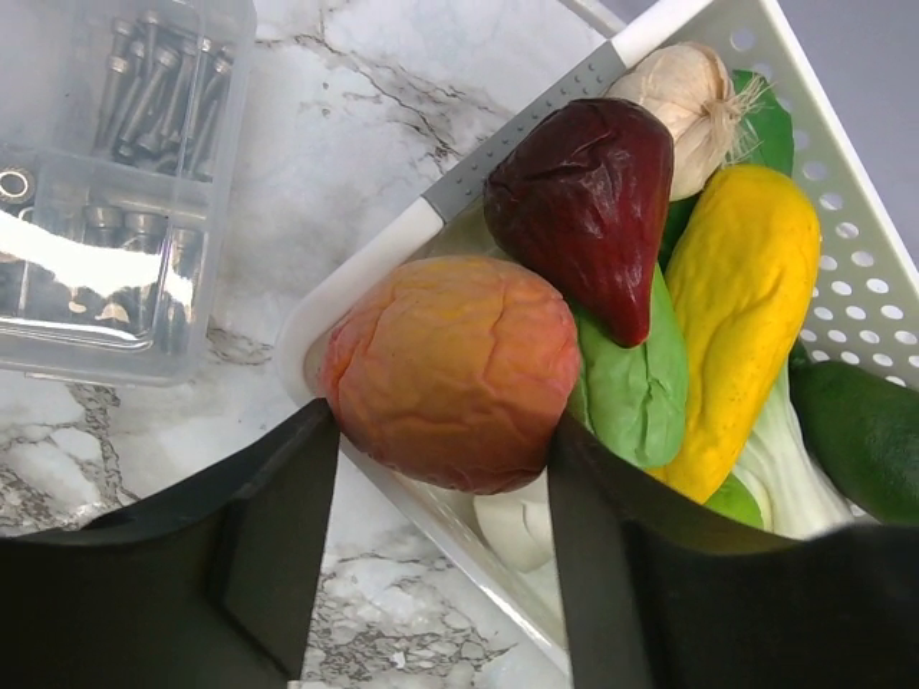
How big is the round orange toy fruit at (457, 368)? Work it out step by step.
Real span ≈ 5.8 cm
Opposite edges: (337, 324), (563, 408)
Span in the image = √((563 − 337)² + (408 − 324)²) = 241 px
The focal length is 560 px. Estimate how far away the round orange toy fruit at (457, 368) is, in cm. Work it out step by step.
Depth = focal length × real span / span in the image = 560 × 5.8 / 241 = 13.5 cm
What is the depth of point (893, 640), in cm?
3.3
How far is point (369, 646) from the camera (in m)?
0.252
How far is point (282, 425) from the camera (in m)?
0.123
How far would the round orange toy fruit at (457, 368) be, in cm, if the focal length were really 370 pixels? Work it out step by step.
Depth = focal length × real span / span in the image = 370 × 5.8 / 241 = 8.9 cm
